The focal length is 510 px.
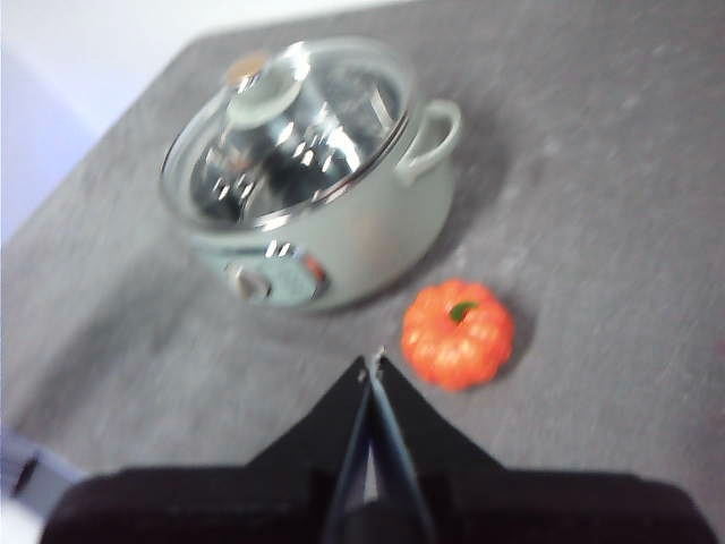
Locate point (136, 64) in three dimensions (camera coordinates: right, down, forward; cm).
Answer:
(-52.1, -45.8, 113.9)

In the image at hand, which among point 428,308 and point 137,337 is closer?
point 428,308

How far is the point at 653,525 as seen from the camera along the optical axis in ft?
0.175

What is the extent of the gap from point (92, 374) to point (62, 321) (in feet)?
0.382

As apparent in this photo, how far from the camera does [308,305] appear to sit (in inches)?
17.19

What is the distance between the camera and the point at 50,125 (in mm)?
1296

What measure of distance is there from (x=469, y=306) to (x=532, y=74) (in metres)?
0.338

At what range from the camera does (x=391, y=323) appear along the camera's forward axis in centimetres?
44.6

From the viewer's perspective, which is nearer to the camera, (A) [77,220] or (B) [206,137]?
(B) [206,137]

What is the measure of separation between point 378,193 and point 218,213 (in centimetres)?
17.7

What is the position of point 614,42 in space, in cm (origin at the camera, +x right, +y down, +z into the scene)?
(26.1, -24.5, 55.1)

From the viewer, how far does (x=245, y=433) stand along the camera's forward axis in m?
0.434

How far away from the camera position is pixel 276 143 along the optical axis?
54.1 cm

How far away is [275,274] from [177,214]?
10.2 centimetres

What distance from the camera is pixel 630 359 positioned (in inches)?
13.98

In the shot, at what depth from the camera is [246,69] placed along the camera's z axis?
39.9 centimetres

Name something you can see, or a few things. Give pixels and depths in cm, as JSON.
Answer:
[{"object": "pot", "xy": [341, 244], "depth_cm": 38.8}, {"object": "pumpkin", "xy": [458, 333], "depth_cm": 35.7}]

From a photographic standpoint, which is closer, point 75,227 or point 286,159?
point 286,159
